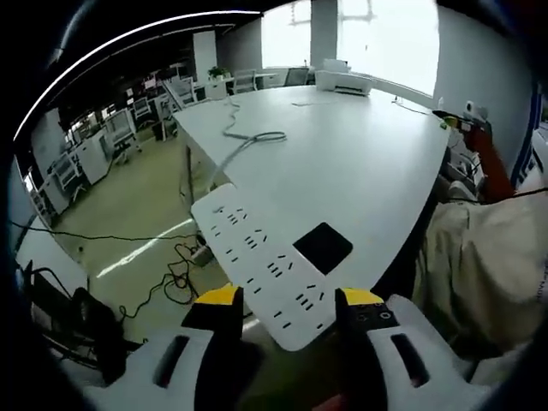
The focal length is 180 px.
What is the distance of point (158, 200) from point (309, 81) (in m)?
2.998

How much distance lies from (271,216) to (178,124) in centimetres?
70.8

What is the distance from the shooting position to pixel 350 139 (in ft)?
1.367

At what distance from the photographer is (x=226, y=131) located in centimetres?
46.7

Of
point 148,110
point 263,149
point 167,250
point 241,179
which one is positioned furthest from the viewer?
point 148,110

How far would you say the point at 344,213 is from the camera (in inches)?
9.19

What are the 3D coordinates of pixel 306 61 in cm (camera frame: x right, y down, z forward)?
(44.4, -302.6, 284.1)

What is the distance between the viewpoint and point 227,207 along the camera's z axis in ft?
0.746

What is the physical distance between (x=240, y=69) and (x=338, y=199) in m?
5.869

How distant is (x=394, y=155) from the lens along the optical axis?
0.365m

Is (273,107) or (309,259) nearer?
(309,259)

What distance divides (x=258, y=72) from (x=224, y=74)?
1.496 meters

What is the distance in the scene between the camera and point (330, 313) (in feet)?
0.434

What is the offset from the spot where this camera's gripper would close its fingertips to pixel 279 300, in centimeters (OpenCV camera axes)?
(-0.3, 3.3, 2.1)

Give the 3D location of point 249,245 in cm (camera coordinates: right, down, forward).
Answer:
(-3.9, 4.2, 18.7)

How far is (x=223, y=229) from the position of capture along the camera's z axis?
0.203 meters

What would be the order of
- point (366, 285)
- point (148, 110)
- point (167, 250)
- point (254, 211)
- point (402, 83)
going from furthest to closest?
1. point (148, 110)
2. point (402, 83)
3. point (167, 250)
4. point (254, 211)
5. point (366, 285)

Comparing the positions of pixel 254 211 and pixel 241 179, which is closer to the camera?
pixel 254 211

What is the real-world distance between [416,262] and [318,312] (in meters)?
0.321

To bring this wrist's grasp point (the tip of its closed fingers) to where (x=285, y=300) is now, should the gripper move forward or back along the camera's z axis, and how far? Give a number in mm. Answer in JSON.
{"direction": "forward", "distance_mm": 21}

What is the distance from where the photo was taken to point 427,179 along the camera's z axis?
0.985ft

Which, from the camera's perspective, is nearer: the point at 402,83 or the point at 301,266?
the point at 301,266

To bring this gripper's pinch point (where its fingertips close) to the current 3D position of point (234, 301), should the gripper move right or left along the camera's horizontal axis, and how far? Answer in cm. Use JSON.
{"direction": "left", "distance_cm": 2.6}

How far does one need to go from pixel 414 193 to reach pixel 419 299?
21.0cm

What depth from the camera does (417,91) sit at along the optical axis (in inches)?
68.08

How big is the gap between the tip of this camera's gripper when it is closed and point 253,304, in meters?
0.050

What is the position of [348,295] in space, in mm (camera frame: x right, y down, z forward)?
(39, 55, 96)
